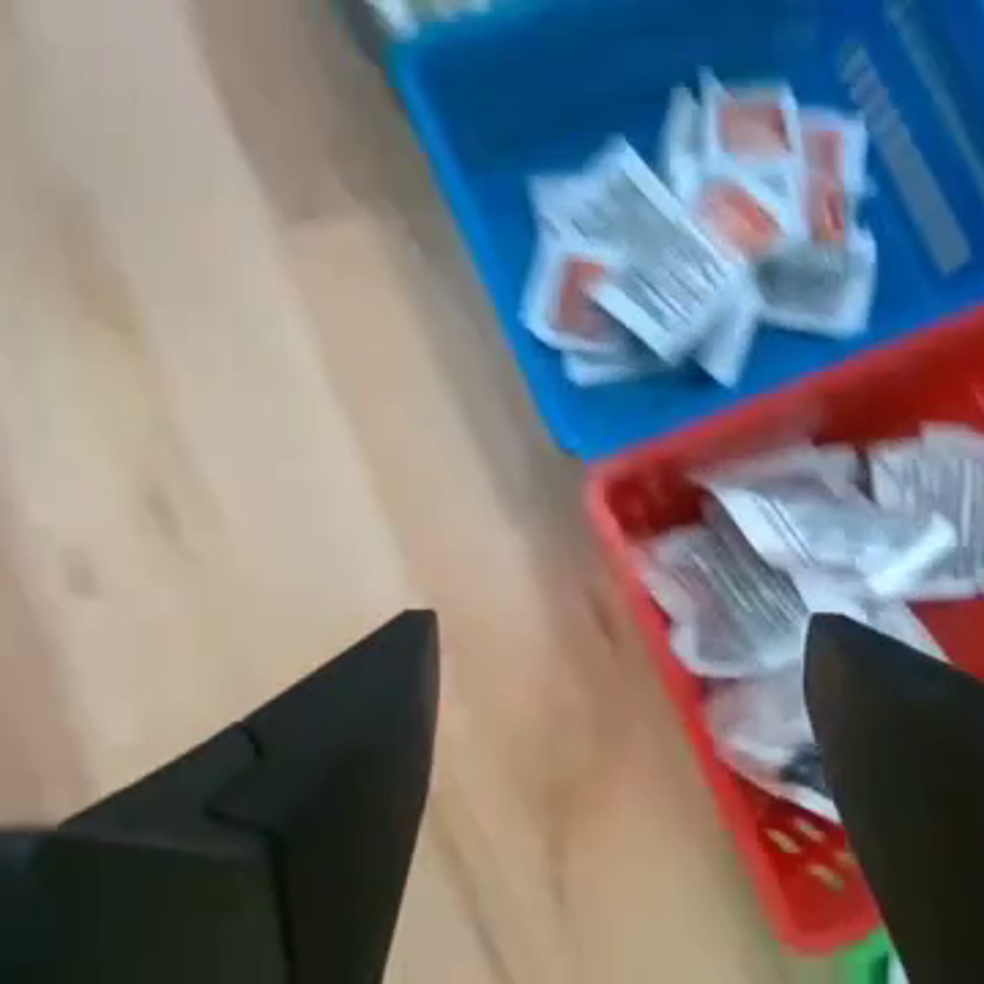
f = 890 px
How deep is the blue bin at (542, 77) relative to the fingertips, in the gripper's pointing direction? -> about 166 mm
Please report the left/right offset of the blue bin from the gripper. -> left 10 mm
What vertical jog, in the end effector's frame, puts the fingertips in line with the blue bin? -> up 78 mm
